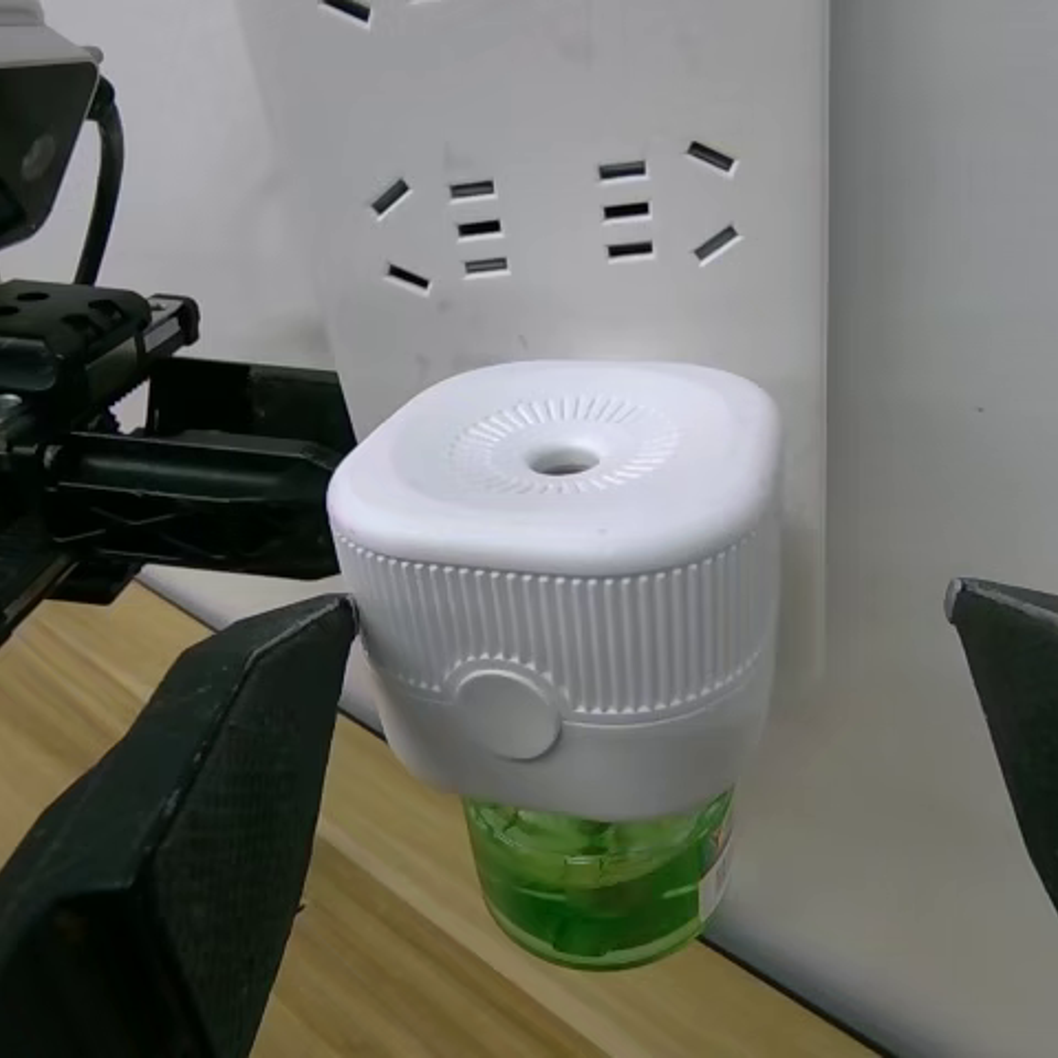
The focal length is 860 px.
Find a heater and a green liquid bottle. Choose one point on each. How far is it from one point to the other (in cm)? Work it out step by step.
Heater: pixel (560, 563), depth ~ 8.9 cm
Green liquid bottle: pixel (594, 869), depth ~ 12.3 cm
Difference in the image plane ~ 4.6 cm
Depth difference = 12.3 - 8.9 = 3.4 cm
Distance = sqrt(difference in the image plane**2 + depth difference**2) = sqrt(4.6**2 + 3.4**2) = 5.7 cm
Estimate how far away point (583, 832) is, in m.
0.118
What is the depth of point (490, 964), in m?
0.373
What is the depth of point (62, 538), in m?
0.160
